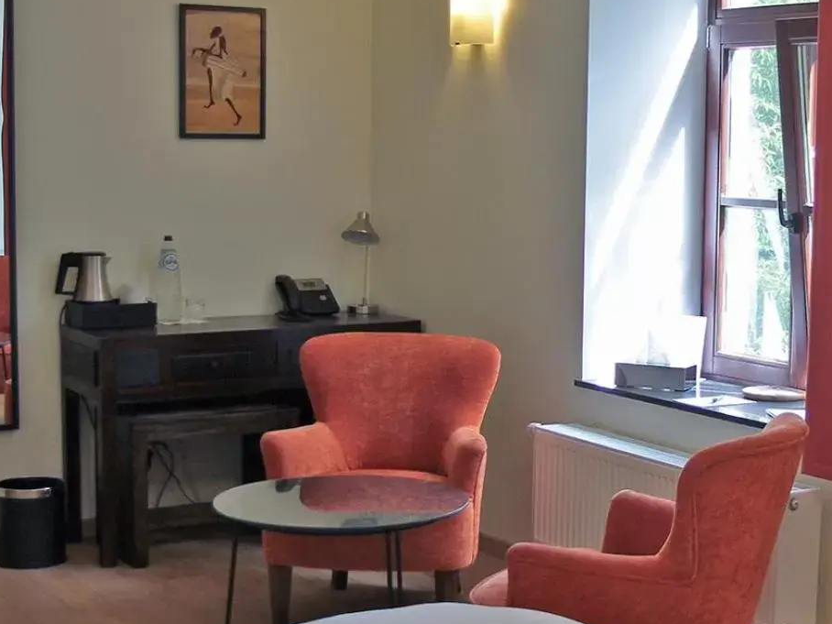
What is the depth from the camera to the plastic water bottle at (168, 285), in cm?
541.8
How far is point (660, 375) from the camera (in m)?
4.500
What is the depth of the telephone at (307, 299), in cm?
559.0
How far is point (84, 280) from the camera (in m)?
5.145
